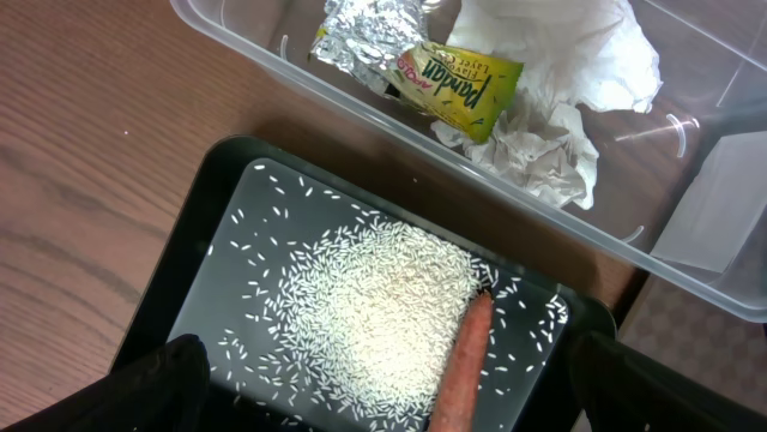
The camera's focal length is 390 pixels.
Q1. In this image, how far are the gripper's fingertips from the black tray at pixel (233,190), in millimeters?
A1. Right now, the black tray at pixel (233,190) is 200mm from the gripper tips.

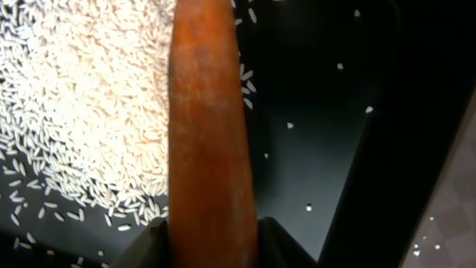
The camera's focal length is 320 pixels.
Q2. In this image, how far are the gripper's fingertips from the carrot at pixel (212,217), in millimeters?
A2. Right now, the carrot at pixel (212,217) is 19mm from the gripper tips.

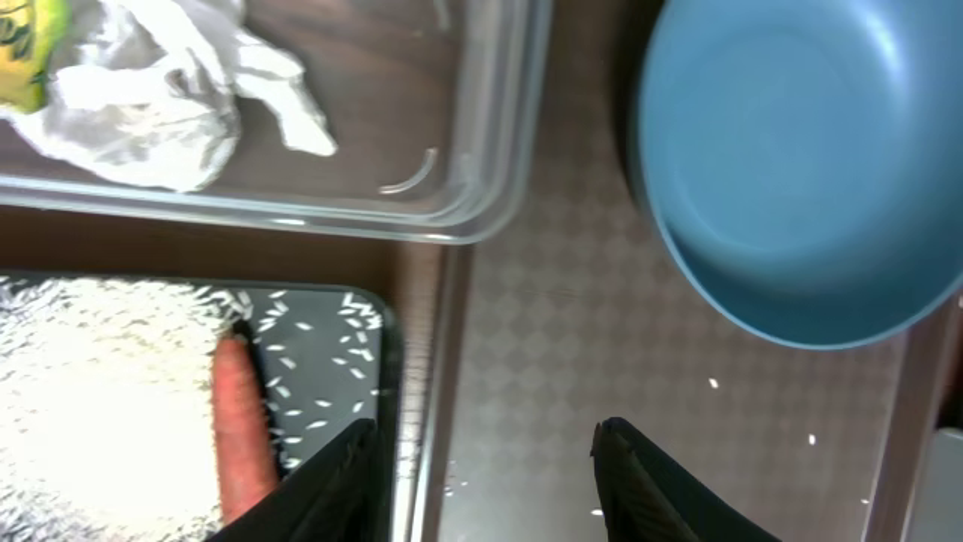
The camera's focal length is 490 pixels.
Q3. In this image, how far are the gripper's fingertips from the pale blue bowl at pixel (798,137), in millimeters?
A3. Right now, the pale blue bowl at pixel (798,137) is 262mm from the gripper tips.

